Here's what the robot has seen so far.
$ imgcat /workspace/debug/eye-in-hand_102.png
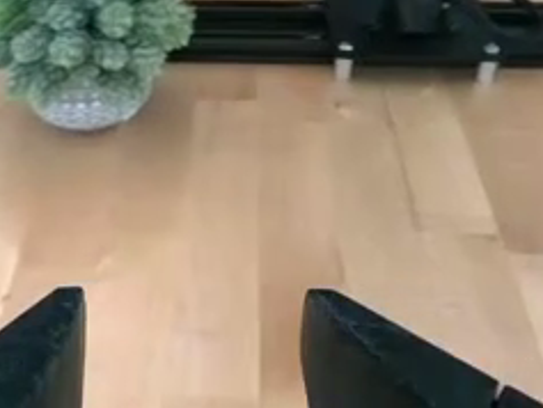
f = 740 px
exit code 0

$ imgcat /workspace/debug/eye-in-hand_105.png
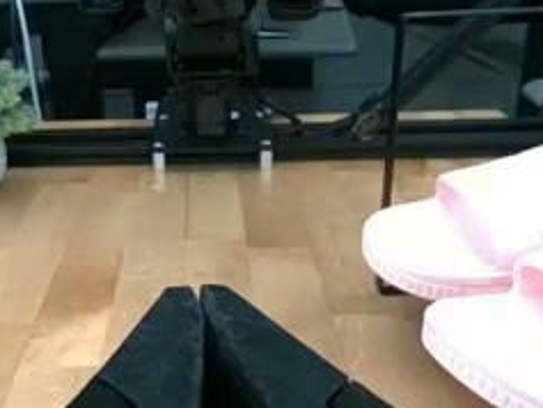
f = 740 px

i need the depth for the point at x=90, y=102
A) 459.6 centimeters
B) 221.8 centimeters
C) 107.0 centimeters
C)

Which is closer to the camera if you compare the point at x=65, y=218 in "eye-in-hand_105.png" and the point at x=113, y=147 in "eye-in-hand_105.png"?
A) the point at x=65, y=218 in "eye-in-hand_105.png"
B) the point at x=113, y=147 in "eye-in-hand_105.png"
A)

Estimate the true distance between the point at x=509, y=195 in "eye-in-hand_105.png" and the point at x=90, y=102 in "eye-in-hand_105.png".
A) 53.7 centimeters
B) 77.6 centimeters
B)

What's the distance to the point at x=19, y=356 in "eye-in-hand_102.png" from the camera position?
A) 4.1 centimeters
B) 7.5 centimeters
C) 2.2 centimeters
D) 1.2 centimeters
B)

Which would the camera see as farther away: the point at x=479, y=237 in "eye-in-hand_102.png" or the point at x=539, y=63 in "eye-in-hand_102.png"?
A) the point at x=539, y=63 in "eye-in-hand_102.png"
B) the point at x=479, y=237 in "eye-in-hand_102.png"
A)

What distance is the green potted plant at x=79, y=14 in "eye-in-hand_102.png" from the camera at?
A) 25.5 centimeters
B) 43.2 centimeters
B)

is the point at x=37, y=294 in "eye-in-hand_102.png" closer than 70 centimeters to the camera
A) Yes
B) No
A)

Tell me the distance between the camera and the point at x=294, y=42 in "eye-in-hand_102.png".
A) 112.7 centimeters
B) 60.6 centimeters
B)

